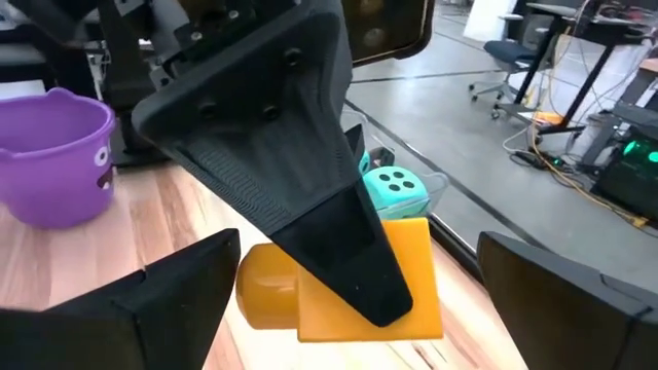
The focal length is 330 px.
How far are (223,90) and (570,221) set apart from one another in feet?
8.57

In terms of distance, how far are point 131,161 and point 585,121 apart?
3.60m

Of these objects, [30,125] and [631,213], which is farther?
[631,213]

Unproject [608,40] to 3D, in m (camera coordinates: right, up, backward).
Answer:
(2.011, 1.059, -2.383)

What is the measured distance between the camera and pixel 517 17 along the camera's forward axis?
351.2cm

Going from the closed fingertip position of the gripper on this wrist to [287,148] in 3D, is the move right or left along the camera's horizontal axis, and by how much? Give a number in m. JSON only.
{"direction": "left", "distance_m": 0.022}

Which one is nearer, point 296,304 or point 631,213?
point 296,304

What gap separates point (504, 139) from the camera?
3017 millimetres

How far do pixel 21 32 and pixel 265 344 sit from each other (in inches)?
36.35

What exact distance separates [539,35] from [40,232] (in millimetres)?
4014

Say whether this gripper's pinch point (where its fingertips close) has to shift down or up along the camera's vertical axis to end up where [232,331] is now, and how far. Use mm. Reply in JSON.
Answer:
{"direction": "down", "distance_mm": 140}

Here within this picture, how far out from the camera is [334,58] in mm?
87

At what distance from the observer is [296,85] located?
3.48 inches

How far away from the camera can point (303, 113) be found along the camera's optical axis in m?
0.09

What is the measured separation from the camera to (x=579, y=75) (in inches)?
115.37

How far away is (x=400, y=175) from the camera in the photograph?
20.18 inches

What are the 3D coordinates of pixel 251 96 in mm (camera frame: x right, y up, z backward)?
(-20, 24, -86)

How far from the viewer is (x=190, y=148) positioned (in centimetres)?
8.5

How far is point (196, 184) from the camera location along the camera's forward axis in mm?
560

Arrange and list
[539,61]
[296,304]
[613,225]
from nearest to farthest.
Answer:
1. [296,304]
2. [613,225]
3. [539,61]

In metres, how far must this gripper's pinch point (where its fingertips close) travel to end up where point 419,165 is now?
2.45

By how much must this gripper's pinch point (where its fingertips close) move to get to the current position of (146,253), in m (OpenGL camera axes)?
(-0.250, -0.068, -0.324)

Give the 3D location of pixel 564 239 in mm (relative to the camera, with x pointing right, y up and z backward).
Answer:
(1421, -319, -1993)

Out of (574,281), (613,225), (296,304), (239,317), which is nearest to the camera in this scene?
(574,281)

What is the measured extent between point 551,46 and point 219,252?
12.089 ft

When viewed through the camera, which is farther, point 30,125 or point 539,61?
point 539,61

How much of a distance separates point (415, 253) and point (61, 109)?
1.841ft
